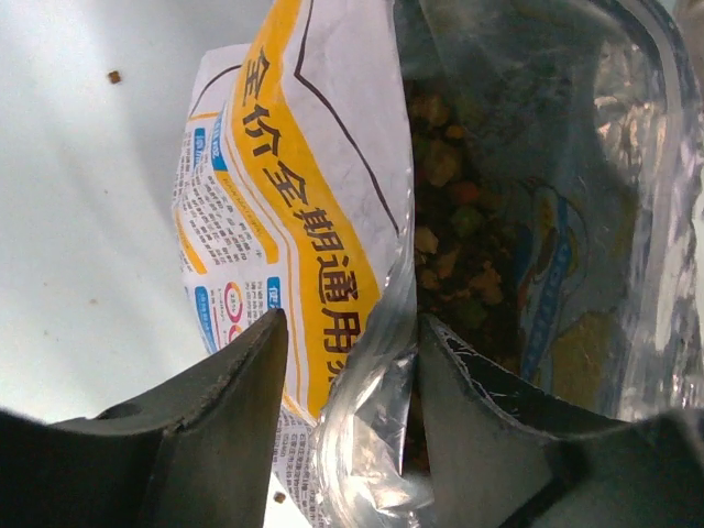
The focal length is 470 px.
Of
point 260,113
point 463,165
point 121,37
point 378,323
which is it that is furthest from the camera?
point 121,37

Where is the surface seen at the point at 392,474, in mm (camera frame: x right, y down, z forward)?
(13, 66, 148)

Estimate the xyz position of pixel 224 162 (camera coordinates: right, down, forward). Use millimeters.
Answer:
(-47, -38, 175)

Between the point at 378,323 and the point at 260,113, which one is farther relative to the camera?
the point at 260,113

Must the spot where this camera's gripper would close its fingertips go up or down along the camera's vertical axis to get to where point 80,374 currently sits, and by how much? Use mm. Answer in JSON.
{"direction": "down", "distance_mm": 70}

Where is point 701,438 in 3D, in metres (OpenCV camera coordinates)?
(0.024, 0.012, 0.033)

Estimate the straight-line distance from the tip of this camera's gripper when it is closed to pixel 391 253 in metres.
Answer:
0.03

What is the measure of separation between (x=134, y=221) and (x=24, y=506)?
35.8 cm

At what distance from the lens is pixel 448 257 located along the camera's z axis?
0.26 meters

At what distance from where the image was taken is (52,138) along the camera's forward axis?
0.35m

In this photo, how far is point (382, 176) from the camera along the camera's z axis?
0.13 meters

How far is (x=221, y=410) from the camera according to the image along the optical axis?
7.9cm

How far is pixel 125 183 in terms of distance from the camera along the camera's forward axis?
358 millimetres

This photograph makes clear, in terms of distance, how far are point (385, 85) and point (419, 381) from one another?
3.27 inches

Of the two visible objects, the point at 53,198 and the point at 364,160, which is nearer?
the point at 364,160

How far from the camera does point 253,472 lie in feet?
0.34

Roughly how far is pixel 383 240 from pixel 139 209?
0.29 m

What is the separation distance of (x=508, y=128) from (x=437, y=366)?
13.6cm

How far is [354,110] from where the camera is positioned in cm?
12.9

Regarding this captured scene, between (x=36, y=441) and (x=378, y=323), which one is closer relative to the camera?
(x=36, y=441)

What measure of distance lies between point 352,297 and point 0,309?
348 millimetres

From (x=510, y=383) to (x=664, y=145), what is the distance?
0.09 m

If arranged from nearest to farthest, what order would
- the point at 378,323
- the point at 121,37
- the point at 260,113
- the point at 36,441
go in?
the point at 36,441 < the point at 378,323 < the point at 260,113 < the point at 121,37

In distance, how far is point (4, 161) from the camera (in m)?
0.35

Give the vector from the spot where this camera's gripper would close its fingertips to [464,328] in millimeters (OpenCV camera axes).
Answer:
(65, 18, 116)

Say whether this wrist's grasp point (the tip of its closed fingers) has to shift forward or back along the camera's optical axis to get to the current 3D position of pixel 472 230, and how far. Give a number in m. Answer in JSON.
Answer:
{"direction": "forward", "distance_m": 0.111}

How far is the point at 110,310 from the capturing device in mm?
369
